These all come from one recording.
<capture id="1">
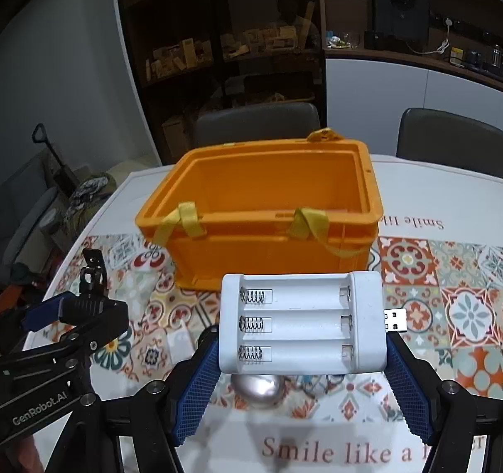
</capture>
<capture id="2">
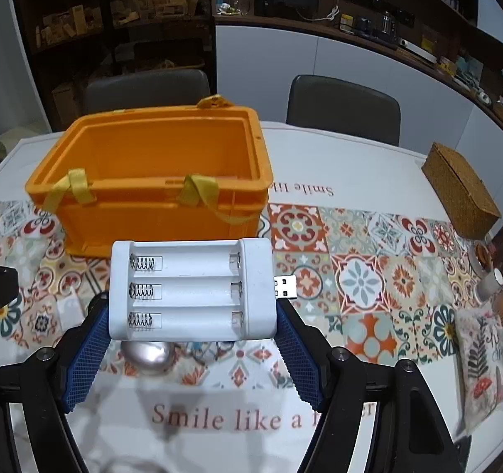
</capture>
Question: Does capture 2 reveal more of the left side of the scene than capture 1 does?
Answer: no

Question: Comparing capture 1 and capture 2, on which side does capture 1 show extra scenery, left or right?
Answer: left

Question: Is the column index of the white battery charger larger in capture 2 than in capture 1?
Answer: no

